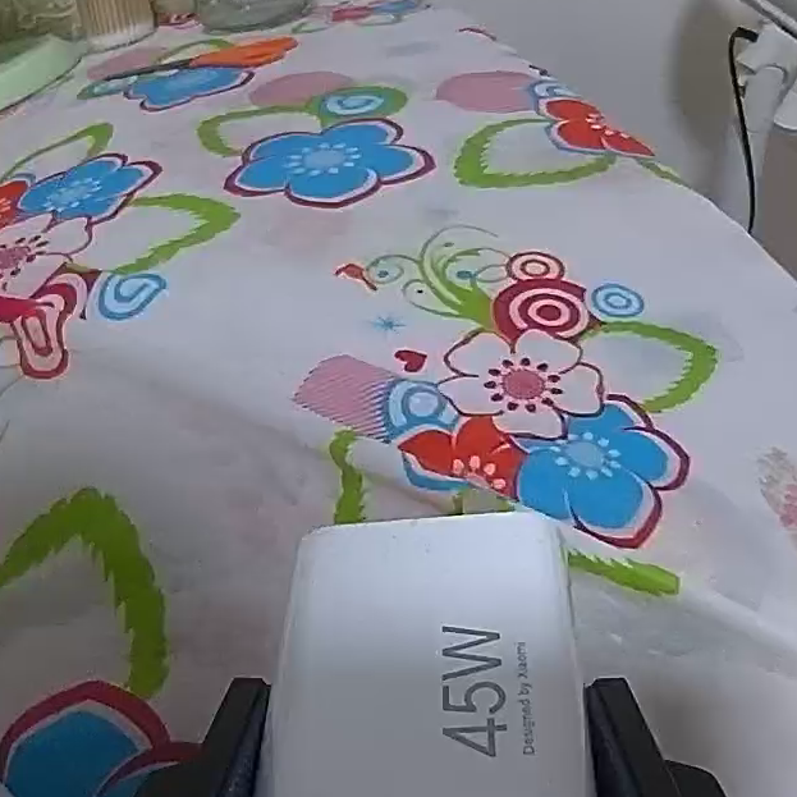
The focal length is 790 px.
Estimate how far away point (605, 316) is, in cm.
20.8
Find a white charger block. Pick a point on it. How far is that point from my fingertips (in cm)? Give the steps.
Where the fingertips would meet: pixel (434, 718), depth ≈ 12.9 cm
White charger block: pixel (424, 757), depth ≈ 9.7 cm
Forward = object depth − fingertip depth = 9.7 − 12.9 = -3.2 cm
Right of the fingertips ≈ -0.2 cm
Down from the fingertips ≈ -0.4 cm
Total distance = √(forward² + right² + down²) = √((-3.2)² + (-0.2)² + (-0.4)²) = 3.2 cm
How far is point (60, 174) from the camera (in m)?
0.317
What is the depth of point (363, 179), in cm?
27.4
